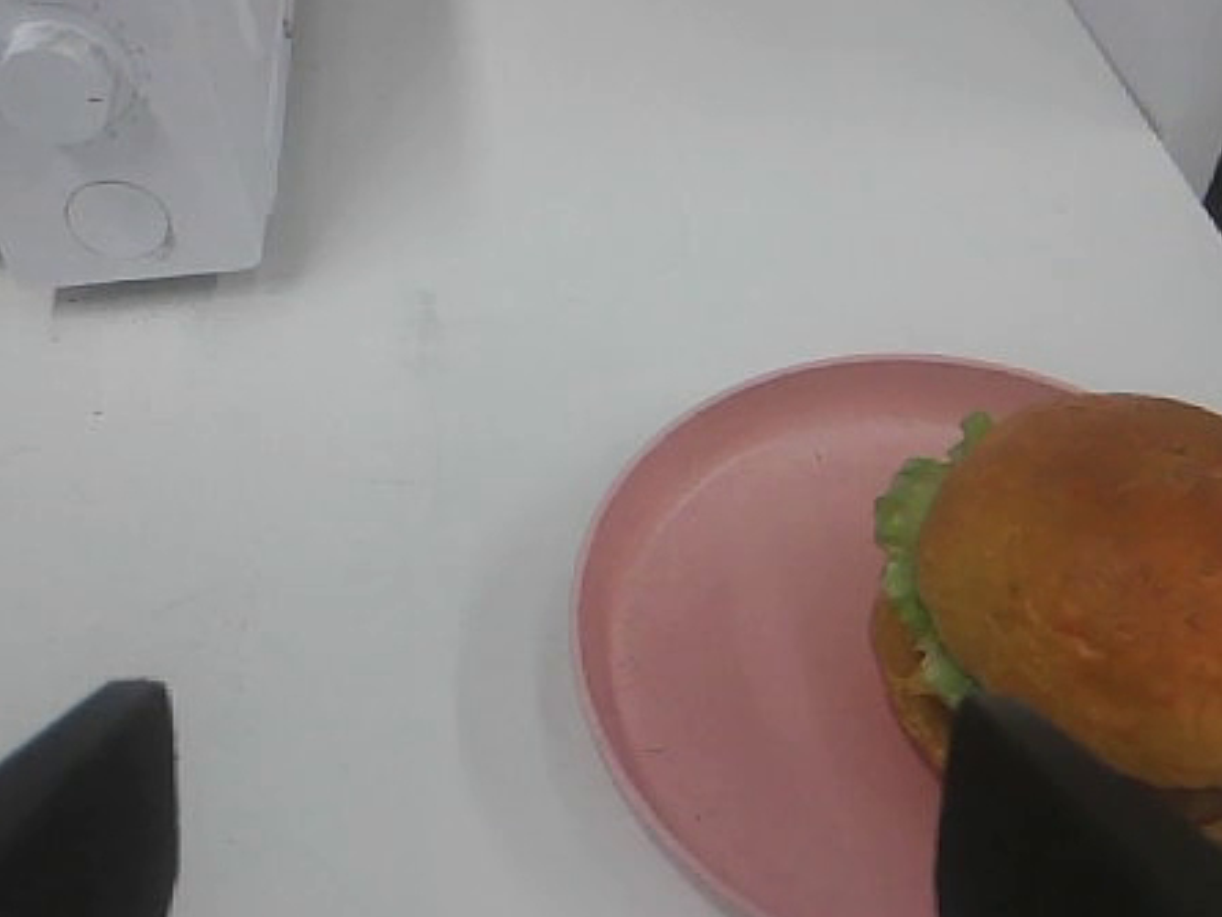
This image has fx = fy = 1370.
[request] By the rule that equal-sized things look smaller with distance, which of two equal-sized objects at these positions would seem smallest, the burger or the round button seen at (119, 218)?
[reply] the round button
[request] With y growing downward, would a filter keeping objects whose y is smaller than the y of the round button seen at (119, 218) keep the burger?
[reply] no
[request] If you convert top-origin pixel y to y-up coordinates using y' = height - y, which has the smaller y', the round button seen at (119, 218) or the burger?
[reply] the burger
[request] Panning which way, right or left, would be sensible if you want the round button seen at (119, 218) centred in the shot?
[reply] left
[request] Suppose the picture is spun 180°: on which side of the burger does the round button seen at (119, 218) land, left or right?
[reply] right
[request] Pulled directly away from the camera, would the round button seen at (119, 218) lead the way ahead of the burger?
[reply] yes
